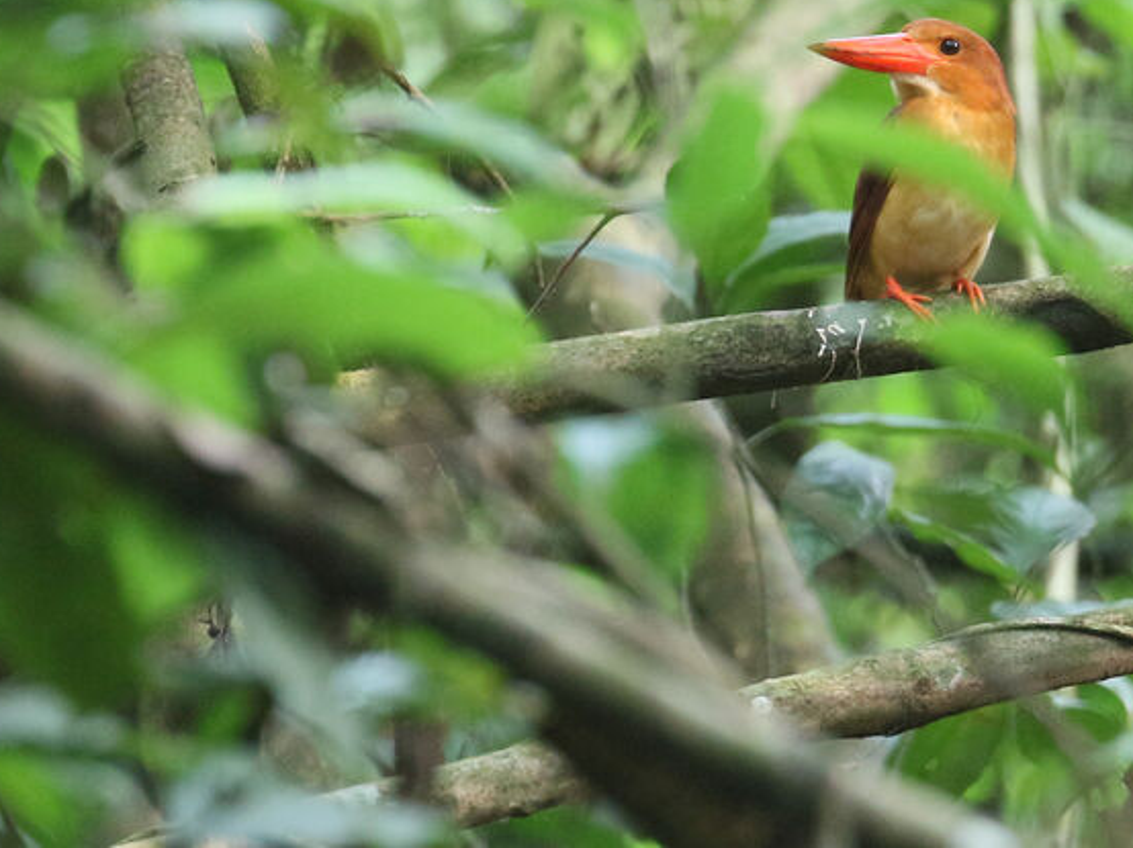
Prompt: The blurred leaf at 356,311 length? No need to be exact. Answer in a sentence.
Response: Based on the photo, the length of the blurred leaf at 356,311 is estimated at 5 inches.

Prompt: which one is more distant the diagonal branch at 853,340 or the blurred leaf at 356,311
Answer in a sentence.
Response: Looking at the diagonal branch at 853,340 and the blurred leaf at 356,311, the one further back is the diagonal branch.

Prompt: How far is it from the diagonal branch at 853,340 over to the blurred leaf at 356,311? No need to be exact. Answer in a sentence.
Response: The 3D distance between the diagonal branch at 853,340 and the blurred leaf at 356,311 comes to 24 inches.

